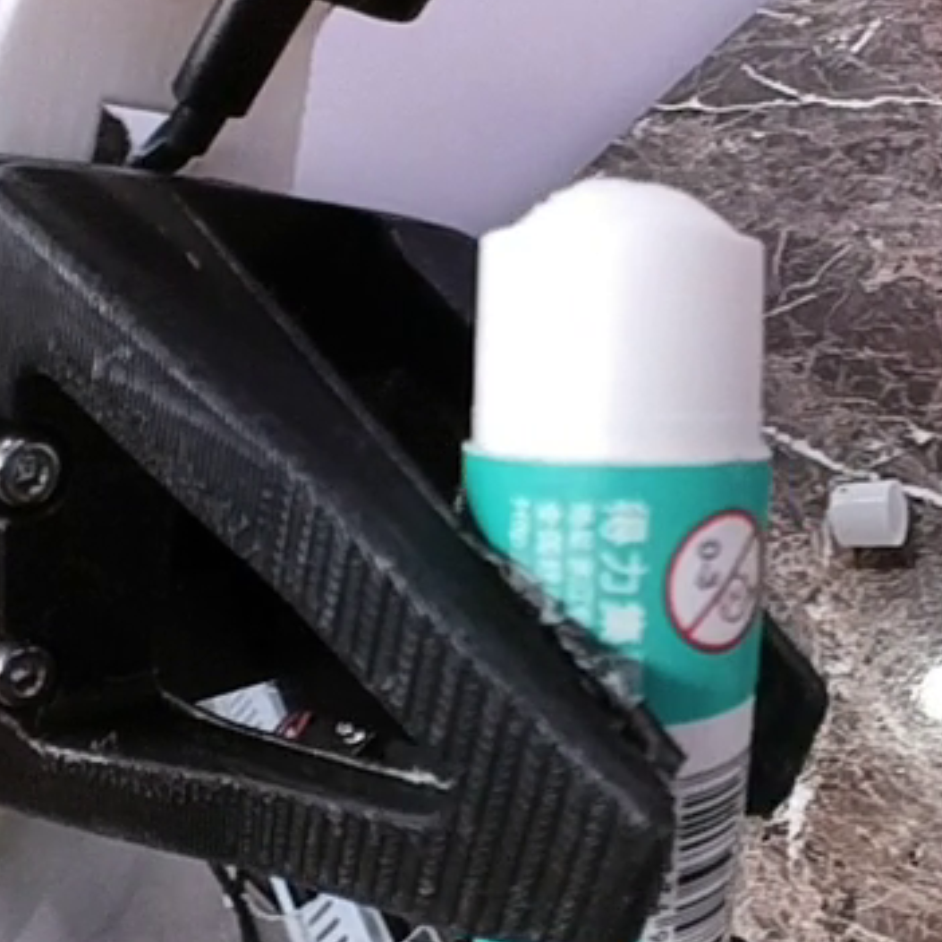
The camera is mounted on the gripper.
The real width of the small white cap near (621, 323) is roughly 20 mm.
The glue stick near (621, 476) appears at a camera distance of 59 mm.
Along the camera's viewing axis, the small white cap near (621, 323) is 59 mm out.
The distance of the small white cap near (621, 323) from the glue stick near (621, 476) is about 10 mm.
